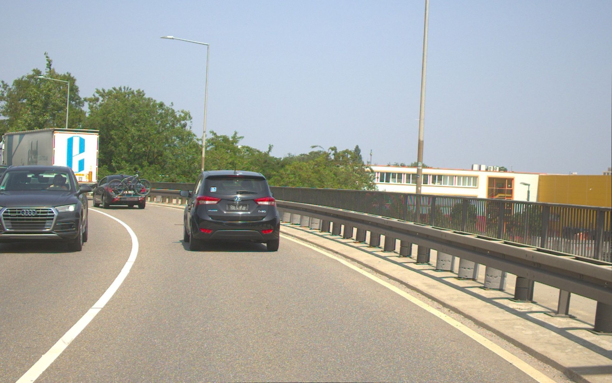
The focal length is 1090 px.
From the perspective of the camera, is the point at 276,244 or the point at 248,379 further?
the point at 276,244

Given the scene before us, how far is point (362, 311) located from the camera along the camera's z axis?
40.5 feet

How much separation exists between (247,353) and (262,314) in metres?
2.53

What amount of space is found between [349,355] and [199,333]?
1923 millimetres

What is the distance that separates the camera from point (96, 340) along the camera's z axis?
1004 centimetres

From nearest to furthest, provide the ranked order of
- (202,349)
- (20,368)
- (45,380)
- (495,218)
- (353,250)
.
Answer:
(45,380), (20,368), (202,349), (353,250), (495,218)

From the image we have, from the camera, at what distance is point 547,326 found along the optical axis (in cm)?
1065

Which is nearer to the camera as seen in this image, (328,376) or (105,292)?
(328,376)

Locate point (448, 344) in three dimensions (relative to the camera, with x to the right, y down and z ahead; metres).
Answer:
(1.32, 1.42, 9.99)

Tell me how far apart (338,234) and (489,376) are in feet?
57.3

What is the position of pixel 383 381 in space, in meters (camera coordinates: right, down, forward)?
(0.59, 1.43, 8.09)

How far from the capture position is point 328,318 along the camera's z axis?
1166cm

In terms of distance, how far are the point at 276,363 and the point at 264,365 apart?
14cm

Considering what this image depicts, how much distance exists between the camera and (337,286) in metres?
15.2

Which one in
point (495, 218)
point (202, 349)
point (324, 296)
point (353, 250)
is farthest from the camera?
point (495, 218)

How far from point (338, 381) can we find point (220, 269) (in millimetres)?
9512

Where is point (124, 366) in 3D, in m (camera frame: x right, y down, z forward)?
(-1.45, 1.43, 8.78)

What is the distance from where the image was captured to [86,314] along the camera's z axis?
38.7 ft

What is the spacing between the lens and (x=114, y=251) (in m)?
20.9

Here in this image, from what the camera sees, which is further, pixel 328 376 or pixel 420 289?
pixel 420 289

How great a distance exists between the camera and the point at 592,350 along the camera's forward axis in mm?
9128

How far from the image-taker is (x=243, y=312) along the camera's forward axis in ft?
39.7

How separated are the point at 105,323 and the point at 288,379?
341 cm
